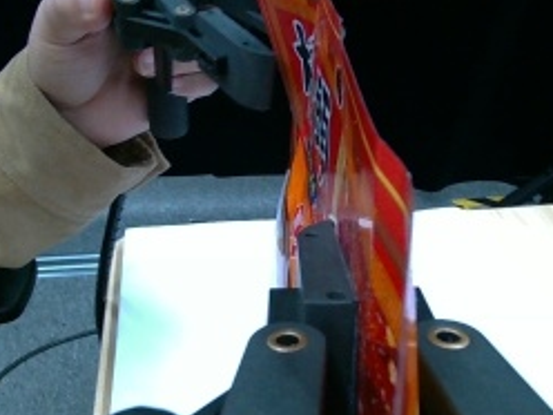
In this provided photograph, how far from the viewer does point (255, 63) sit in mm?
181

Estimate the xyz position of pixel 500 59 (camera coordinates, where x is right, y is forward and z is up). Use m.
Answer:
(0.616, 1.314, 0.407)

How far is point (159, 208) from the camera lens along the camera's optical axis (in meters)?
1.429

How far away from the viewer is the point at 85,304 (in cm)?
129.1

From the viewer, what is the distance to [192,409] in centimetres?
36.9

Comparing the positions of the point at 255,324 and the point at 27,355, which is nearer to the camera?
the point at 255,324

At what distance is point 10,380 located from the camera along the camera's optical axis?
3.635 ft

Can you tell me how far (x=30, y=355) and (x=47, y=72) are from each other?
108.3 centimetres

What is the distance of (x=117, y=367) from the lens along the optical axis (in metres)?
0.396

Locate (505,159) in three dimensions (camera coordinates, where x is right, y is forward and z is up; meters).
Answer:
(0.732, 1.521, 0.153)

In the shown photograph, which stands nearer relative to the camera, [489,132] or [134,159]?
[134,159]

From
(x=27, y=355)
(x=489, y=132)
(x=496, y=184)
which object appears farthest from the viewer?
(x=496, y=184)

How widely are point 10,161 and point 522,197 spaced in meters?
1.479

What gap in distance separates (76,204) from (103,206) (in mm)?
20

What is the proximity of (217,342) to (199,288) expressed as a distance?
66 mm

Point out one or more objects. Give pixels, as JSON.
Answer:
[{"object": "bag", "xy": [328, 126]}]

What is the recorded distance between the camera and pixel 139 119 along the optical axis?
319 millimetres

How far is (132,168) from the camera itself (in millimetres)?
344
